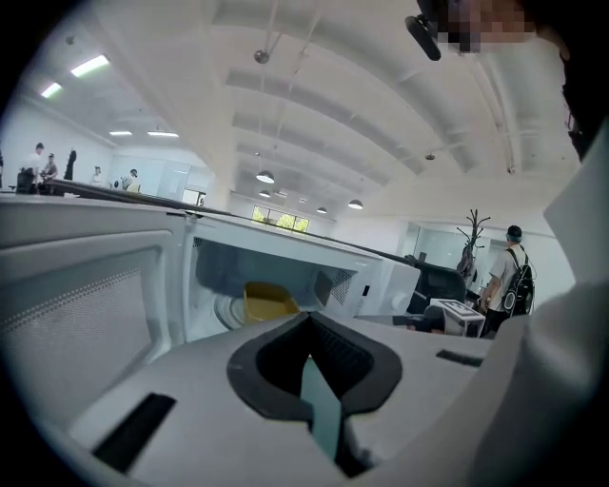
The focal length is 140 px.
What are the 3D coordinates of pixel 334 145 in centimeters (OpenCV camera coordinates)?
(79.3, -272.7, 353.6)

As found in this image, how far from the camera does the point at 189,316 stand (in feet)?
0.629

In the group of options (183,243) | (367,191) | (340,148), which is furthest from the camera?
(367,191)

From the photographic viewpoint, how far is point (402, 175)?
3.972m

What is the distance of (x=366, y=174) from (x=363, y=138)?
1657 mm

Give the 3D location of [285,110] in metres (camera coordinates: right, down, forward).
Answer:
(-0.466, -3.045, 2.616)

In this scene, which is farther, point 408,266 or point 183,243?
point 408,266

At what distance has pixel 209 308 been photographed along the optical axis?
266 mm

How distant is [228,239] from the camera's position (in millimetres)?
191

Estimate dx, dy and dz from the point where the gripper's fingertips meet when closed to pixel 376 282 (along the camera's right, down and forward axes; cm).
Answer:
(12.7, 2.5, 14.5)

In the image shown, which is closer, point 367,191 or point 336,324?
point 336,324

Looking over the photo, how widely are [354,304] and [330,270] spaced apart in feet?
0.387

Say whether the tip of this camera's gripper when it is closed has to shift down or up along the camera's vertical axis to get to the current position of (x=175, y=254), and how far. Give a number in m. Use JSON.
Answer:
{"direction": "up", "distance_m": 0.037}

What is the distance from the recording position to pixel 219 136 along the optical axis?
2810 millimetres

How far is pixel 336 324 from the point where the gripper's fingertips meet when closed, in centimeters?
2.8

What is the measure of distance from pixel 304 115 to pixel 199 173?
361.0 centimetres

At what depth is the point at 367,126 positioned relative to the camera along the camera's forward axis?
8.729 ft

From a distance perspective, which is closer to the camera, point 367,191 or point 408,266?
point 408,266

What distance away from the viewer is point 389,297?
23.9 cm

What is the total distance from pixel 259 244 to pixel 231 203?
640.7 centimetres

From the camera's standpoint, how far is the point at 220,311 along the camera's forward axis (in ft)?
0.897

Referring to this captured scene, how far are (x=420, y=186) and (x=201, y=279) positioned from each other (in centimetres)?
566.3

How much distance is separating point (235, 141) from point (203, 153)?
165.2 cm

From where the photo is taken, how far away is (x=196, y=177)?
146.79 inches

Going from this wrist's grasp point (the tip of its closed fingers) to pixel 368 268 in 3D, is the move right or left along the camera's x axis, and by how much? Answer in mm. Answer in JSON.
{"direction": "right", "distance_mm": 111}

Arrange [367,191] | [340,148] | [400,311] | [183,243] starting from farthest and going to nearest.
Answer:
[367,191]
[340,148]
[400,311]
[183,243]

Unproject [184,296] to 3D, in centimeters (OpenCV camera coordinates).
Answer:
(-19.1, 8.5, 17.7)
